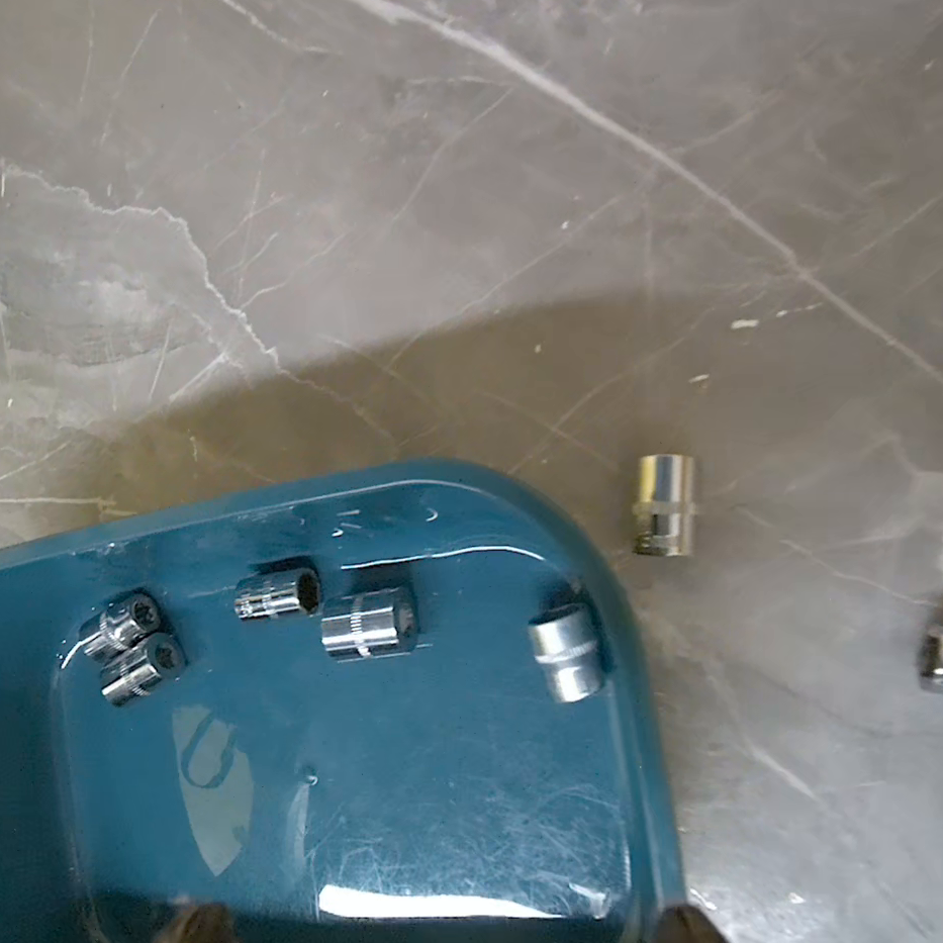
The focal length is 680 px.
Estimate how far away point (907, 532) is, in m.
0.178
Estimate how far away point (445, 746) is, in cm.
21.9
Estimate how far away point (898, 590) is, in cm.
17.8
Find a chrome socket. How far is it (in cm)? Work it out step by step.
Pixel: (148, 666)
Opposite edges: (102, 694), (179, 645)
Size in pixels = sqrt((179 - 102)^2 + (694 - 645)^2) = 91 px
True size: about 3.2 cm
Distance from the camera = focal length * true size / size in pixels = 680 * 3.2 / 91 = 23.9 cm
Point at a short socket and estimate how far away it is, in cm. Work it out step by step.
Pixel: (565, 641)
Opposite edges: (554, 610), (583, 697)
Size in pixels = sqrt((583 - 554)^2 + (697 - 610)^2) = 92 px
True size: about 2.5 cm
Distance from the camera = focal length * true size / size in pixels = 680 * 2.5 / 92 = 18.5 cm
